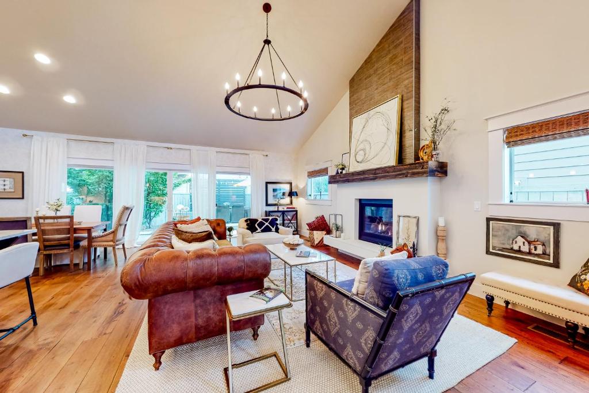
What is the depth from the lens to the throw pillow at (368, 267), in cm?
147.6
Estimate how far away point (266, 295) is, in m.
1.576
